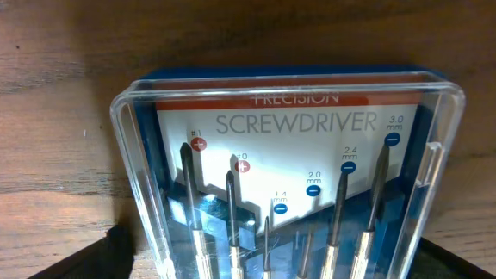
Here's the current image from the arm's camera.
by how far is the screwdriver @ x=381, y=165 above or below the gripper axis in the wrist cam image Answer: up by 1.4 inches
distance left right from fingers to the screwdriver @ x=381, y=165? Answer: right by 1.3 inches
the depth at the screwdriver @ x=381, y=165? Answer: approx. 3.0 inches
